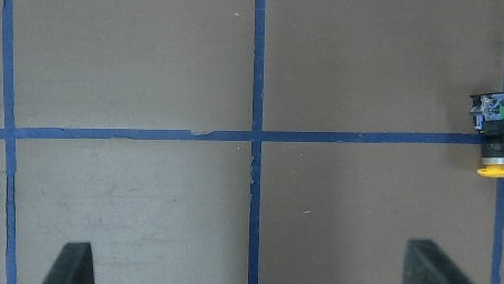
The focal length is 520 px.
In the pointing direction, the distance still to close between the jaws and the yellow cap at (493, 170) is 32.0 cm.
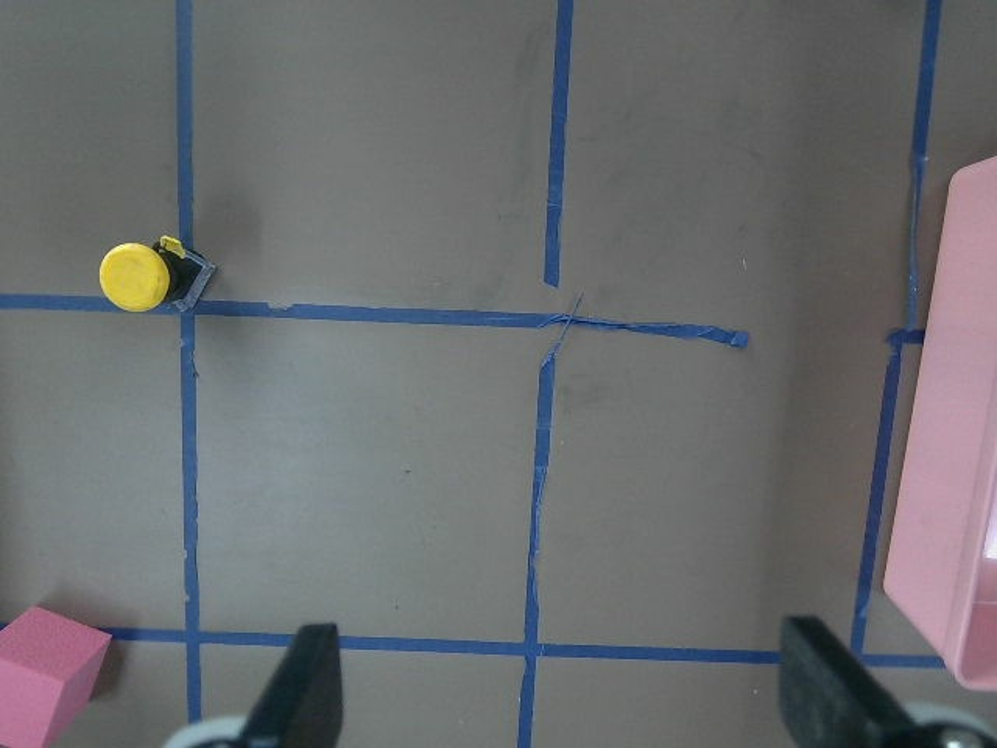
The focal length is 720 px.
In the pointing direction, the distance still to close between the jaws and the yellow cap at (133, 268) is 24.9 cm.
